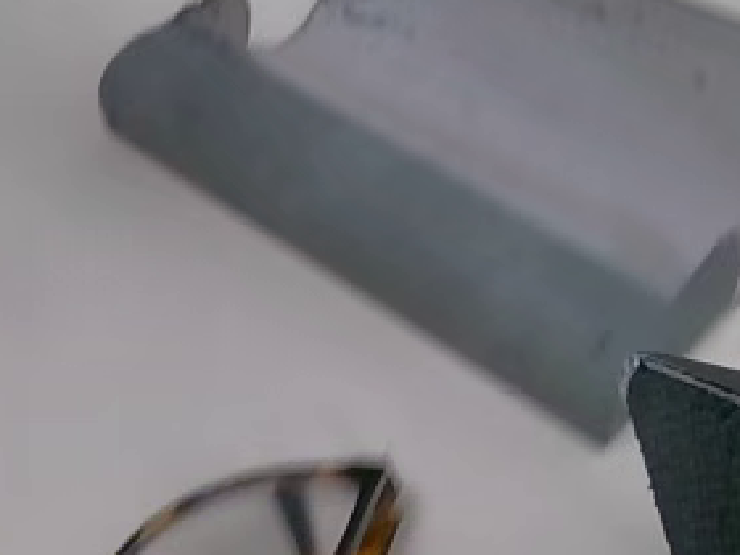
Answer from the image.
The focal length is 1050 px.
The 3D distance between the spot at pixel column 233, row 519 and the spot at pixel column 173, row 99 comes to 124 mm.
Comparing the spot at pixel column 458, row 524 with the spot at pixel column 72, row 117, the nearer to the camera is the spot at pixel column 458, row 524.
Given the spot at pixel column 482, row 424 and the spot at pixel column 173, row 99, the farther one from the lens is the spot at pixel column 173, row 99.
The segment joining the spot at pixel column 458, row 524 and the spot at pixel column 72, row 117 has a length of 159 mm.
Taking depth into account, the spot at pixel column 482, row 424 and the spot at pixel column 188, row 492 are 65 mm apart.
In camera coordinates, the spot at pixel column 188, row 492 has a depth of 203 mm.
